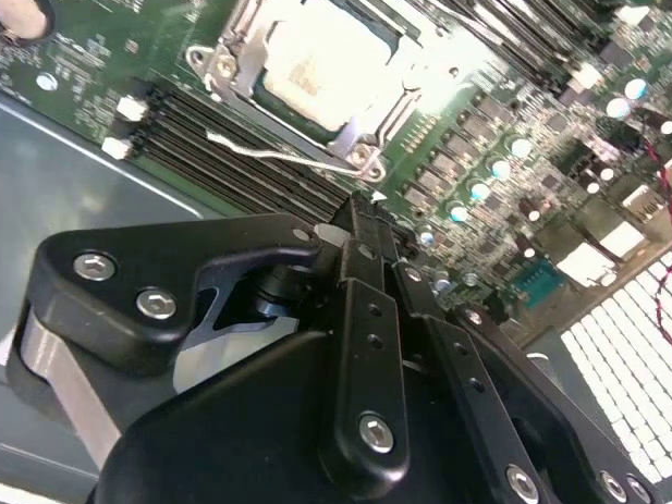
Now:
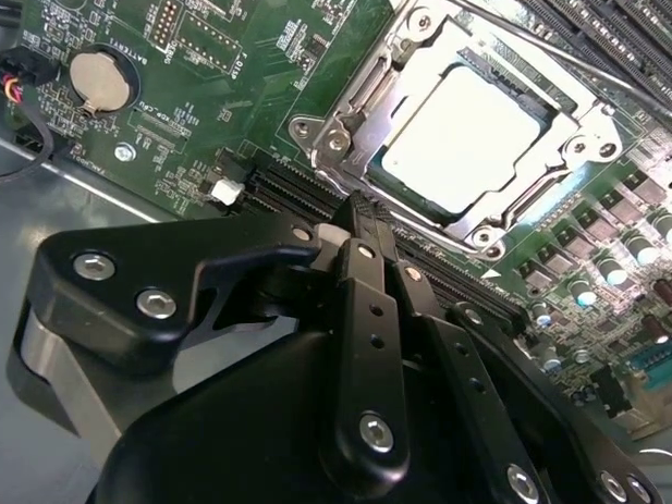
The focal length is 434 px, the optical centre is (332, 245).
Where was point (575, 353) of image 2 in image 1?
[465, 277]
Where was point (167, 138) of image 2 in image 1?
[83, 69]
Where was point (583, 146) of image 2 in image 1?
[430, 68]
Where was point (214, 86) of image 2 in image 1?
[119, 19]
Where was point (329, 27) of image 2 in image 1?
out of view
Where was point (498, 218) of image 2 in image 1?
[372, 137]
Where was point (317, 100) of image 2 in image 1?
[207, 31]
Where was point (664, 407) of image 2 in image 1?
[539, 318]
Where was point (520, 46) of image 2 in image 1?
out of view
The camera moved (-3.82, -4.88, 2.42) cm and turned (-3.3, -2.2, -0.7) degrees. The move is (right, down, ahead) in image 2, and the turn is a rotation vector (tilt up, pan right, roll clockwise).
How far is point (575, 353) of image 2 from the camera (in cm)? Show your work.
In image 1: (465, 277)
Lens distortion: small
Corrected for the turn = (465, 277) rotated by (3.3, 2.2, 0.7) degrees = (483, 254)
Parallax in y = 254 - 353 = -99 px
Pixels from centre = 254 - 245 = 9 px
Depth = (focal length × move down - pixels from centre × move ahead) / parallax = (434 × (-4.88) - 9 × 2.42) / (-99) = (-2117.92 - 21.78) / (-99) = -2139.7 / (-99) = 21.6 cm
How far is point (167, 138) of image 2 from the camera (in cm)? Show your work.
In image 1: (83, 69)
Lens distortion: small
Corrected for the turn = (83, 69) rotated by (3.3, 2.2, 0.7) degrees = (101, 40)
Parallax in y = 40 - 138 = -98 px
Pixels from centre = 40 - 245 = -205 px
Depth = (focal length × move down - pixels from centre × move ahead) / parallax = (434 × (-4.88) - (-205) × 2.42) / (-98) = (-2117.92 - (-496.1)) / (-98) = -1621.82 / (-98) = 16.5 cm
